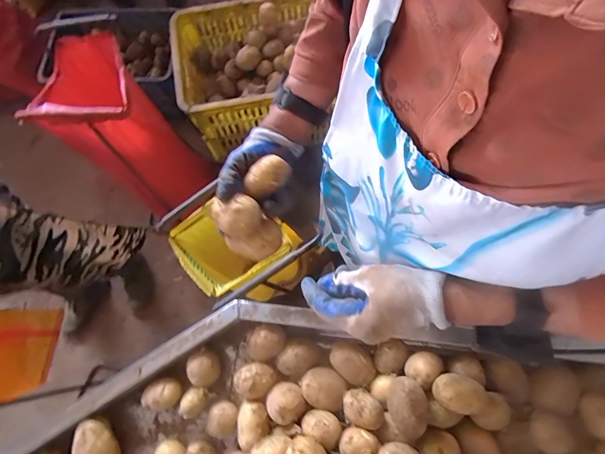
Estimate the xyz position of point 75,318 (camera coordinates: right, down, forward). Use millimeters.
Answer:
(-917, 370, 1414)

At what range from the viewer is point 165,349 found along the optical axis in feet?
1.647

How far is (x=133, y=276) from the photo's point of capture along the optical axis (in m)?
1.369

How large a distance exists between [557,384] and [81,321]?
5.246 ft

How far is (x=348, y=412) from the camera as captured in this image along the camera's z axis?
45.0cm

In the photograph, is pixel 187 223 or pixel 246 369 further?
pixel 187 223

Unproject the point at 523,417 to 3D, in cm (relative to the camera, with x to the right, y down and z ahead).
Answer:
(29.2, 25.1, 43.7)

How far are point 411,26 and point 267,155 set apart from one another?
0.283 meters

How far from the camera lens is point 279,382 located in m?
0.495

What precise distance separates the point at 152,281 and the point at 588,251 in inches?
57.46

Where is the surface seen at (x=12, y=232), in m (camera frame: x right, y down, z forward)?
(-0.571, 0.010, 0.693)

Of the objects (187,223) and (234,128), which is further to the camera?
(234,128)

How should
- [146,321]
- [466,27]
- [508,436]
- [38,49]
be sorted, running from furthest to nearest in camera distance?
[38,49], [146,321], [508,436], [466,27]

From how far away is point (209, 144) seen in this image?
1.076m

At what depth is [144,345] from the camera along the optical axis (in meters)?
1.424

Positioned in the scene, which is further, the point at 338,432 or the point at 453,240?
the point at 338,432

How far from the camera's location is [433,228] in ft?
0.859

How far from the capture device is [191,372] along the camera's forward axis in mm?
494

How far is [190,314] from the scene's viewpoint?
4.594ft

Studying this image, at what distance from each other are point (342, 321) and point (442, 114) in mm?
209

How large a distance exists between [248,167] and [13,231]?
0.557 metres

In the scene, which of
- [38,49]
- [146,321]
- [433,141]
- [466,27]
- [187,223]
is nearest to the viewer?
[466,27]

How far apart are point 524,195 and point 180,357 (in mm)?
488
